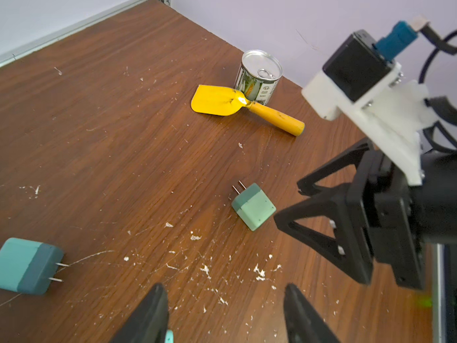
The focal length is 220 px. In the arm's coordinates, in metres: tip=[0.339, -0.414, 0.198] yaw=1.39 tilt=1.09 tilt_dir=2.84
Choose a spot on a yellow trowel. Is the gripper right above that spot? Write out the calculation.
Yellow trowel: at (242, 102)
Going straight down, the gripper lands at: (186, 312)
Gap right in the image ≈ 0.068 m
Gap up in the image ≈ 0.280 m
Image right, in the arm's axes = (cos(yaw), sin(yaw)) = (cos(1.39), sin(1.39)) = (0.180, 0.984)
Image up, in the arm's axes = (-sin(yaw), cos(yaw)) = (-0.984, 0.180)
Move = gap right · image right + gap up · image up = 0.068 · (0.180, 0.984) + 0.280 · (-0.984, 0.180) = (-0.263, 0.117) m
Target = tip + move = (0.339, -0.414) + (-0.263, 0.117) = (0.076, -0.297) m
Distance to move = √((-0.263)² + 0.117²) = 0.288 m
Lined up (within 0.02 m)? 0.288 ≥ 0.02, so no
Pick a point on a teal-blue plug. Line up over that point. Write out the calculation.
Teal-blue plug: at (23, 265)
Going straight down, the gripper lands at: (186, 312)
Gap right in the image ≈ -0.155 m
Gap up in the image ≈ 0.032 m
Image right, in the arm's axes = (cos(yaw), sin(yaw)) = (cos(1.39), sin(1.39)) = (0.180, 0.984)
Image up, in the arm's axes = (-sin(yaw), cos(yaw)) = (-0.984, 0.180)
Move = gap right · image right + gap up · image up = -0.155 · (0.180, 0.984) + 0.032 · (-0.984, 0.180) = (-0.059, -0.147) m
Target = tip + move = (0.339, -0.414) + (-0.059, -0.147) = (0.280, -0.561) m
Distance to move = √((-0.059)² + (-0.147)²) = 0.158 m
Lined up before moving (within 0.02 m)? 0.158 ≥ 0.02, so no
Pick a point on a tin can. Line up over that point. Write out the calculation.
Tin can: at (259, 77)
Going straight down, the gripper lands at: (186, 312)
Gap right in the image ≈ 0.088 m
Gap up in the image ≈ 0.302 m
Image right, in the arm's axes = (cos(yaw), sin(yaw)) = (cos(1.39), sin(1.39)) = (0.180, 0.984)
Image up, in the arm's axes = (-sin(yaw), cos(yaw)) = (-0.984, 0.180)
Move = gap right · image right + gap up · image up = 0.088 · (0.180, 0.984) + 0.302 · (-0.984, 0.180) = (-0.281, 0.141) m
Target = tip + move = (0.339, -0.414) + (-0.281, 0.141) = (0.058, -0.273) m
Distance to move = √((-0.281)² + 0.141²) = 0.314 m
Lined up before moving (within 0.02 m)? 0.314 ≥ 0.02, so no
